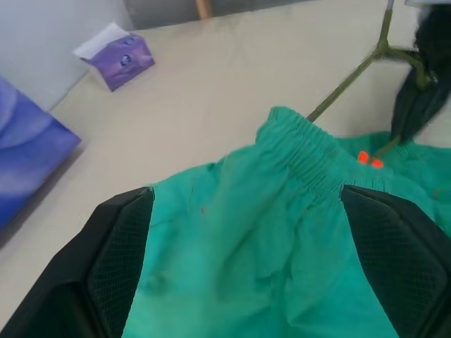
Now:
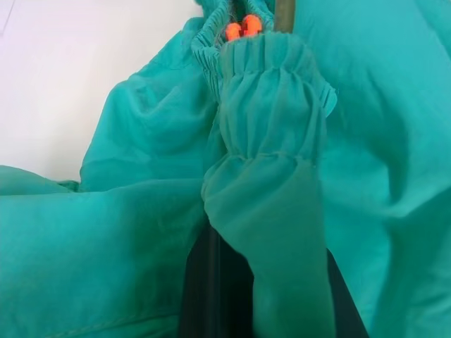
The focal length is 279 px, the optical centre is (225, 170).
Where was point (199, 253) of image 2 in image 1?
on the gripper
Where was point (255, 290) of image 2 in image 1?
out of view
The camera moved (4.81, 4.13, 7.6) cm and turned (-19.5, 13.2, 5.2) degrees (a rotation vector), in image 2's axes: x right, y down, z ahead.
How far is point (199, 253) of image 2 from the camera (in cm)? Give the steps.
In image 1: it moves with the camera, so can't triangulate
Depth ≈ 6.5 cm
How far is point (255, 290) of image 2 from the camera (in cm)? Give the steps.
In image 1: out of view, so can't triangulate
Depth ≈ 6.0 cm
